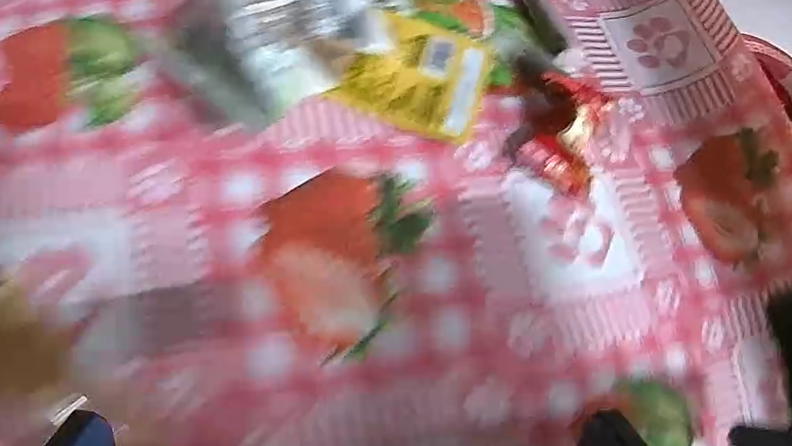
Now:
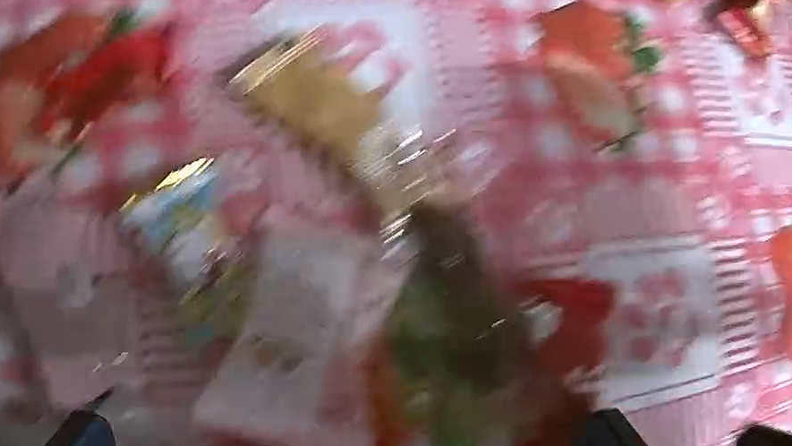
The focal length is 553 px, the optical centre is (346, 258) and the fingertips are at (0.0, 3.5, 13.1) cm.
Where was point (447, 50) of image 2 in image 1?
[155, 267]
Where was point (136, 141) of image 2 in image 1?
out of view
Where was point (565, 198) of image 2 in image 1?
[282, 422]
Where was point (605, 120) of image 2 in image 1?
[342, 321]
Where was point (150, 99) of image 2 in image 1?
out of view
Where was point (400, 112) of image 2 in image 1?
[98, 348]
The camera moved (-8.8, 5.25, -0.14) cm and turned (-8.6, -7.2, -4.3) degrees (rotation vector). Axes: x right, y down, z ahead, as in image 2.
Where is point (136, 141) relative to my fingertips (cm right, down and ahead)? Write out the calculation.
Match in image 1: out of view, so can't triangulate
Depth ≈ 18.9 cm
Right of the camera ≈ -7.7 cm
Down from the camera ≈ -4.3 cm
Offset = (right, down, depth) − fingertips = (-7.7, -4.3, 18.9) − (0.0, 3.5, 13.1) = (-7.7, -7.8, 5.8) cm
Between the fingers? no
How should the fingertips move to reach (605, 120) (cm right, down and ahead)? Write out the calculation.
Match in image 1: (342, 321)
Lens distortion: too large to triangulate
Depth ≈ 21.3 cm
Right of the camera ≈ 11.1 cm
Down from the camera ≈ -5.9 cm
Offset = (right, down, depth) − fingertips = (11.1, -5.9, 21.3) − (0.0, 3.5, 13.1) = (11.1, -9.4, 8.2) cm
Between the fingers? no
